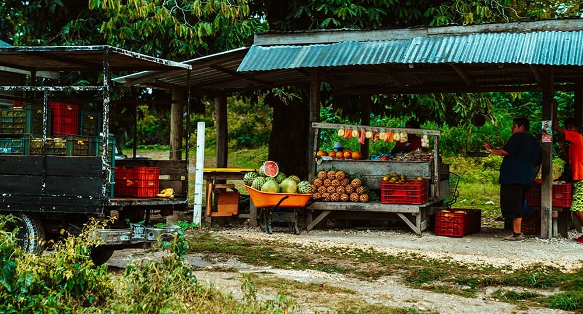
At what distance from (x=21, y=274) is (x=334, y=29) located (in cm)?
857

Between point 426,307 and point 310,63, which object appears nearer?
point 426,307

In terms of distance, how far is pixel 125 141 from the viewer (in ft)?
105

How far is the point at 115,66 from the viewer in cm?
978

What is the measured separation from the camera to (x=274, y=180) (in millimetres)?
12508

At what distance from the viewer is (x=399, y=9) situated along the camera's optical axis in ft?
49.1

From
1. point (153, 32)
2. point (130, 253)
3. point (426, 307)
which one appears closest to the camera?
point (426, 307)

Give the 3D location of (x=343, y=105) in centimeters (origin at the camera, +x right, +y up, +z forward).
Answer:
(124, 121, 1662)

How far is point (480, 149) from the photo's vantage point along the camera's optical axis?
23062 mm

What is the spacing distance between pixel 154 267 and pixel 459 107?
11.8 metres

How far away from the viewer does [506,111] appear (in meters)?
24.7

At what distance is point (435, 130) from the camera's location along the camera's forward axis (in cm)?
1233

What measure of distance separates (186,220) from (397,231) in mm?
4283

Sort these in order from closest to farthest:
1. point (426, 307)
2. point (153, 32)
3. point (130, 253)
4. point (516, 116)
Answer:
point (426, 307), point (130, 253), point (153, 32), point (516, 116)

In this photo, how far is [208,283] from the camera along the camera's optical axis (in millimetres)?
7699

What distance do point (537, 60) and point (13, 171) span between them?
25.8 ft

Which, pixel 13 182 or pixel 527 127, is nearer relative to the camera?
pixel 13 182

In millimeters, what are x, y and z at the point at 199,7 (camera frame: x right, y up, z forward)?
(-1643, 2659, 12461)

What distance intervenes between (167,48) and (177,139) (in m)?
2.37

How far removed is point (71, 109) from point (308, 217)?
5.22 meters

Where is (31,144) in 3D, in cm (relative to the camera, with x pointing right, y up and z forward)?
(-314, 15, 845)

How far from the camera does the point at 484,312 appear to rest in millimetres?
6879

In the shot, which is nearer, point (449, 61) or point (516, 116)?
point (449, 61)
